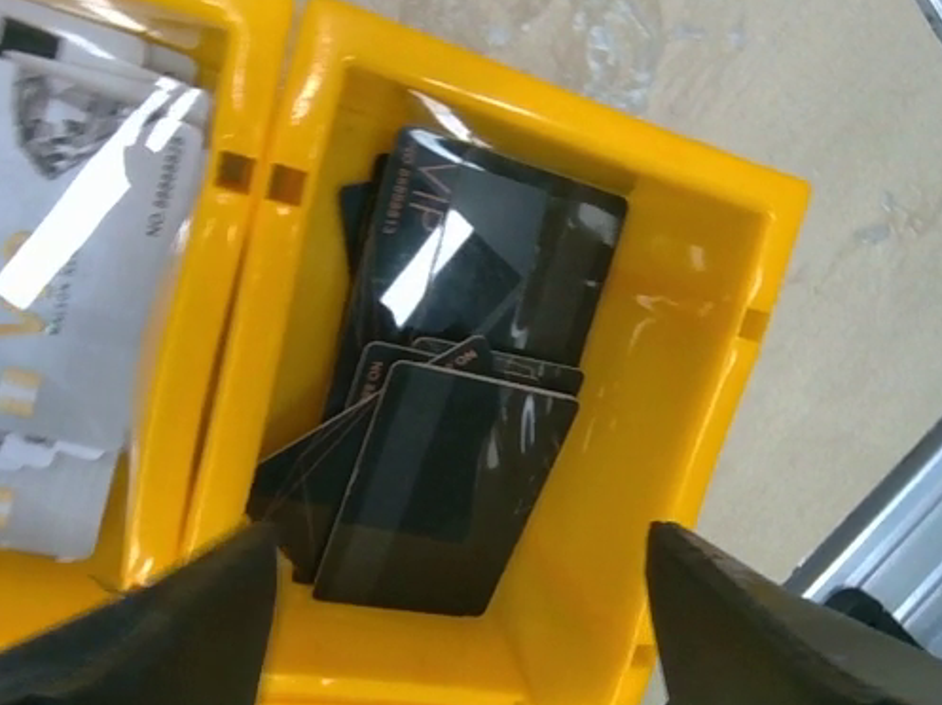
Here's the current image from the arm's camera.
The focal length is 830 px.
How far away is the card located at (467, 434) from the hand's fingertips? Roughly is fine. roughly 9 cm
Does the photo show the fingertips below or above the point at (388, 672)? above
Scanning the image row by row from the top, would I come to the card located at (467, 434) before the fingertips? yes
